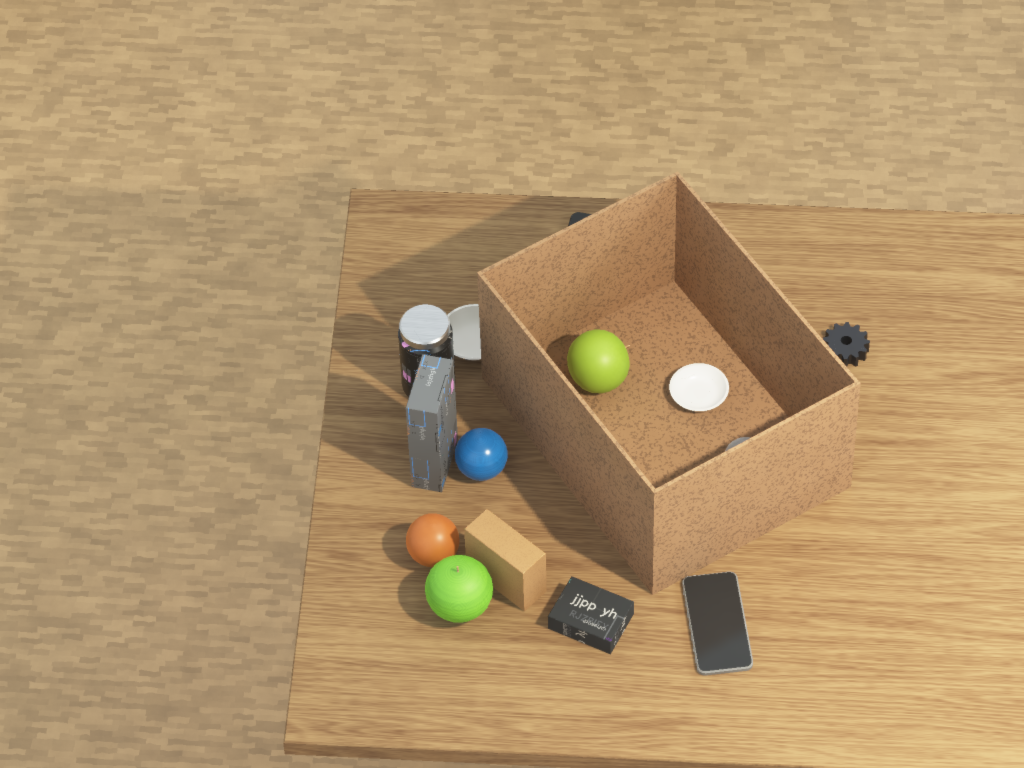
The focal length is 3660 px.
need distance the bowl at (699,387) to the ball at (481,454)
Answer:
around 32 cm
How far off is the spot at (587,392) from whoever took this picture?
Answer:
around 471 cm
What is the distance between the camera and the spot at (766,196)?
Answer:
around 595 cm
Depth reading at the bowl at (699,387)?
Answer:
around 471 cm
